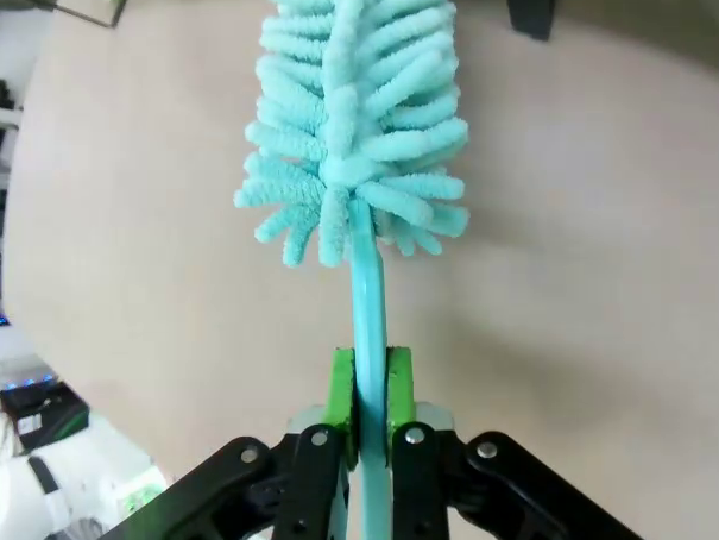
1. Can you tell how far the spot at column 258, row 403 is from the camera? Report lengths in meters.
0.291 m
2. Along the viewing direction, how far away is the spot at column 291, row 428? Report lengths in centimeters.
11.0 cm
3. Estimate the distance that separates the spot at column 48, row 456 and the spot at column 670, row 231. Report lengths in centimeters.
66.6 cm
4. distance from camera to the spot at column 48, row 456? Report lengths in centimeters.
41.6 cm
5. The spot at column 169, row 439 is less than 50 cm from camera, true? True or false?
true
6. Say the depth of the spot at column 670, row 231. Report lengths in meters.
0.182 m
